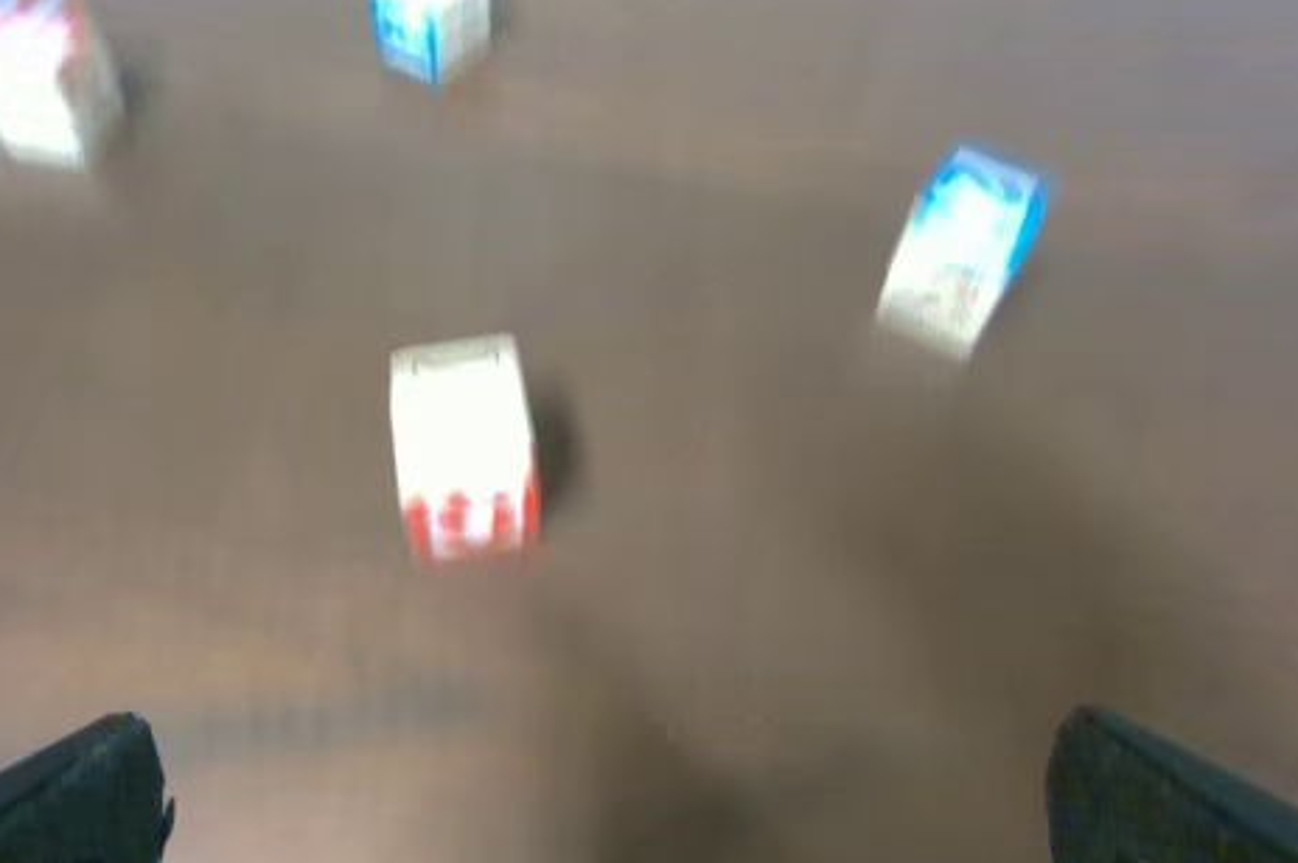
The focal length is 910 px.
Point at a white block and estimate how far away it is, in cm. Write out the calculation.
Location: (441, 18)
Edges: (374, 16), (489, 16)
Span in pixels = 489 − 374 = 115 px
True span ≈ 4.0 cm
Distance from the camera = focal length × true span ÷ span in pixels = 910 × 4.0 ÷ 115 = 31.7 cm
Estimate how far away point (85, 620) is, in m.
0.212
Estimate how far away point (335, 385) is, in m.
0.249
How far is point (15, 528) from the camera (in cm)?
22.5
